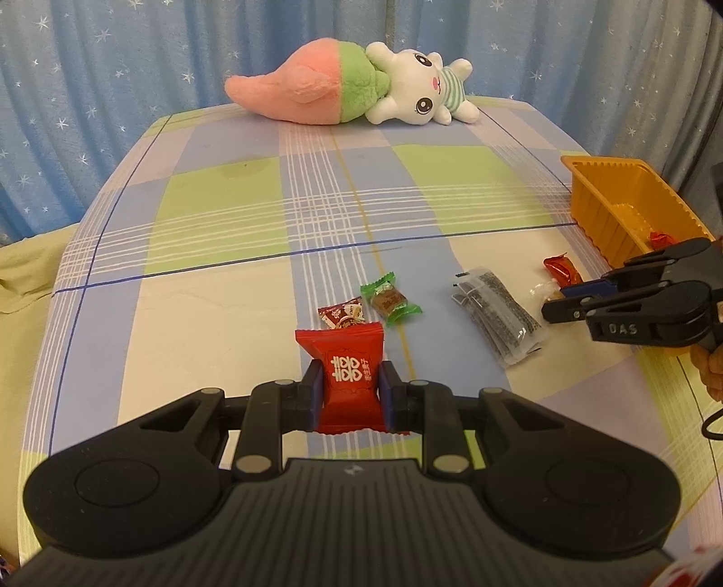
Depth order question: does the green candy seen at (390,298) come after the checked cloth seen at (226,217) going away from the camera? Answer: no
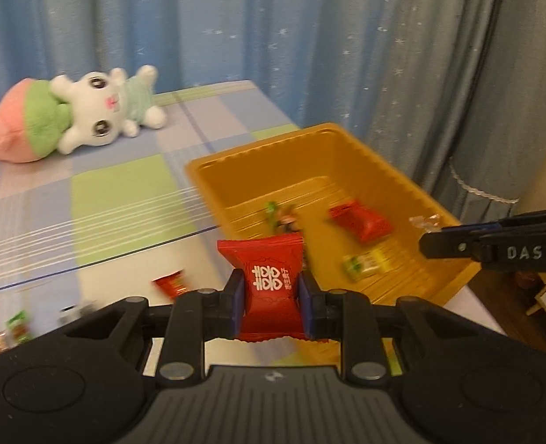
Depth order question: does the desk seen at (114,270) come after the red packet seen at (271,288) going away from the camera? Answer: yes
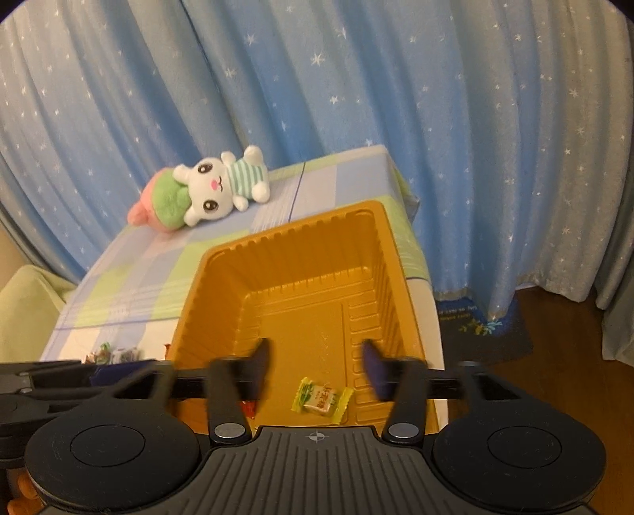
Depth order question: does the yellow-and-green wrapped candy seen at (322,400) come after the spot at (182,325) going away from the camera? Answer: no
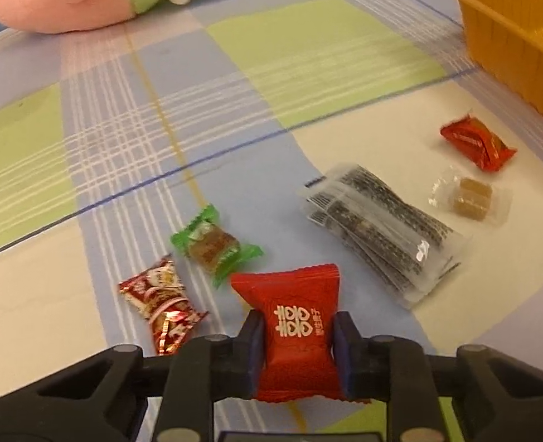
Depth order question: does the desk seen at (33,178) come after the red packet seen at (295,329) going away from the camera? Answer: yes
